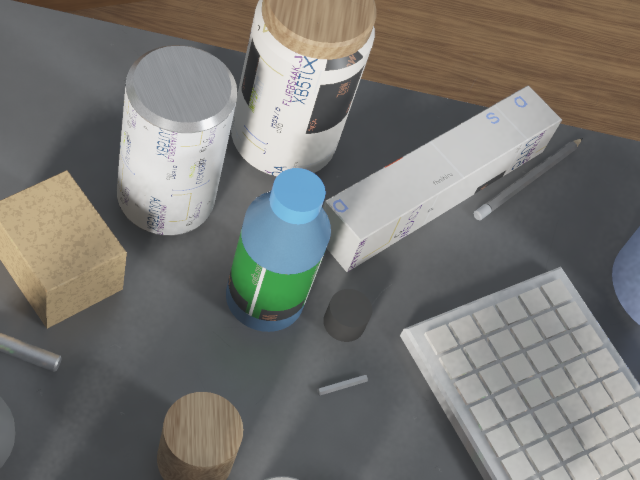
What's the distance from my viewpoint to the surface at (500, 379)? Round it.
Approximately 74 centimeters.
How far back from the lens is the pencil at (526, 180)? Round it.
It's roughly 84 centimeters from the lens.
Looking at this photo, what's the depth of the cap at (347, 315)? Round it.
Maybe 73 centimeters.
Guess how far the cylinder at (199, 438) is from the lens. Round it.
It's about 64 centimeters away.
Estimate depth: the surface at (201, 115). Round it.
Close to 67 centimeters.
Tell me how far into the scene the surface at (578, 52) sits, measured from the camera. Round it.
Close to 222 centimeters.
